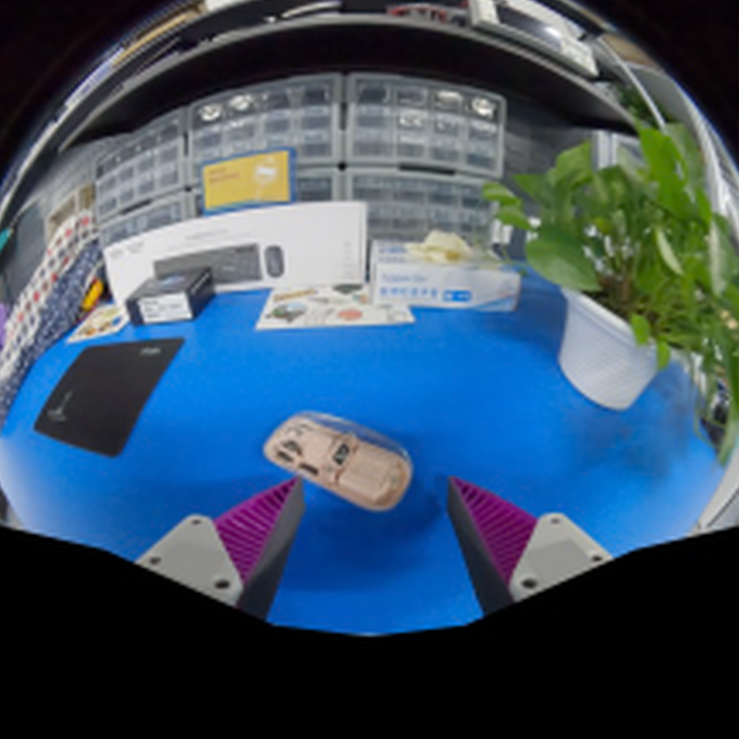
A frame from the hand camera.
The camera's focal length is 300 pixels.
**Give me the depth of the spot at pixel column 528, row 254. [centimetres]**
The spot at pixel column 528, row 254 sits about 22.6 cm away.

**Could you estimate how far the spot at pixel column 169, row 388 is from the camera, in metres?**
0.281 m, roughly.

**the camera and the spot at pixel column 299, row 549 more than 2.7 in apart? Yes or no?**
yes

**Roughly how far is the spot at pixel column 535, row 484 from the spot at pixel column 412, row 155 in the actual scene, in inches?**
My estimate is 19.6 in.

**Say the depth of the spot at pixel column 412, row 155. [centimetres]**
I'd say 40.4 cm.

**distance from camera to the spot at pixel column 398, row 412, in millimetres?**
It's 264 mm away.

